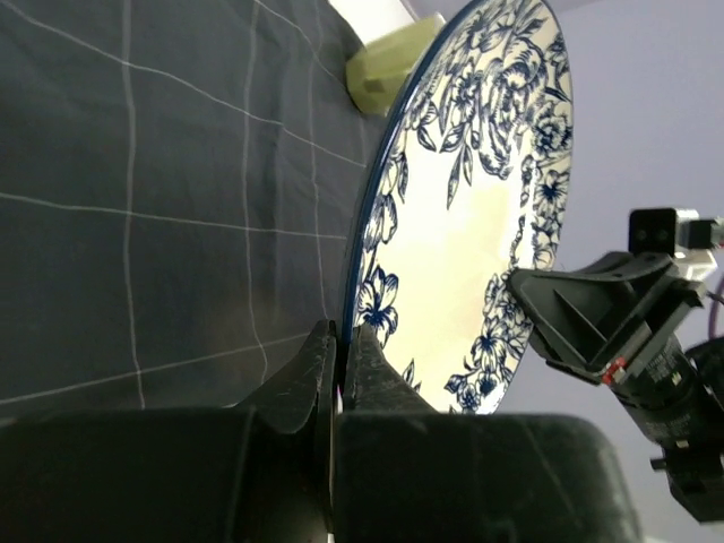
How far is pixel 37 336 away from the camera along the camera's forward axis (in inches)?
7.75

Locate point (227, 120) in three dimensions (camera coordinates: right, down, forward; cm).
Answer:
(-9.9, -11.4, 31.8)

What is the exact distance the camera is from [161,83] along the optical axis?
0.27 meters

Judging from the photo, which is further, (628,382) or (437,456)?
(628,382)

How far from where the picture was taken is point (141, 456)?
32mm

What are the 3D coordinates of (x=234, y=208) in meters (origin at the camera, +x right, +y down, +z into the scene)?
(-0.094, -0.050, 0.319)

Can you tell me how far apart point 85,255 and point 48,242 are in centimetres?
1.8

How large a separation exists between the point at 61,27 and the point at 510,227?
0.26 m

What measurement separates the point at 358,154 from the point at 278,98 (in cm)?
14.6

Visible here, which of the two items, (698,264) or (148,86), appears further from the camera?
(698,264)

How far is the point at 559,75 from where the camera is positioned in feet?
0.74

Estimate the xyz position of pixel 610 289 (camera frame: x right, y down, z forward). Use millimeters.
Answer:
(163, 7, 292)

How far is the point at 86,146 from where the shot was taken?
0.22 metres

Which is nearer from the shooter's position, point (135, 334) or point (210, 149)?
point (135, 334)

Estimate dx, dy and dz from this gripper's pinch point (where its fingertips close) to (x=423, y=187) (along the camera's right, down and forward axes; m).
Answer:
(0.029, -0.052, 0.024)

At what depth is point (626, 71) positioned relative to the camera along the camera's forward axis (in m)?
0.74

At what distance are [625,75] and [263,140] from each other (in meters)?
0.69

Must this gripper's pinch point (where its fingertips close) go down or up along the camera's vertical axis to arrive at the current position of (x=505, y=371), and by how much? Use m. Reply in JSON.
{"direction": "down", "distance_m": 0.042}

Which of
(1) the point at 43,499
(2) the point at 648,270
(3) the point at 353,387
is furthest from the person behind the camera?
(2) the point at 648,270

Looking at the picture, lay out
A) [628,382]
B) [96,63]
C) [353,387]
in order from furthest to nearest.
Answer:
[628,382] > [96,63] > [353,387]

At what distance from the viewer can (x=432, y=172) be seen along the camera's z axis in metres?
0.18

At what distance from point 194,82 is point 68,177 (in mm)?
115

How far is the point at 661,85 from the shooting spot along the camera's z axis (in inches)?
28.09

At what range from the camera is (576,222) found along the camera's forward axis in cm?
76.8

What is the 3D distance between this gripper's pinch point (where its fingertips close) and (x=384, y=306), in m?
0.03

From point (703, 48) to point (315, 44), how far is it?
0.65m

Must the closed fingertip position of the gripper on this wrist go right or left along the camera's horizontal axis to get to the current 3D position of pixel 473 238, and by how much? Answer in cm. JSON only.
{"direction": "right", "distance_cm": 6.1}
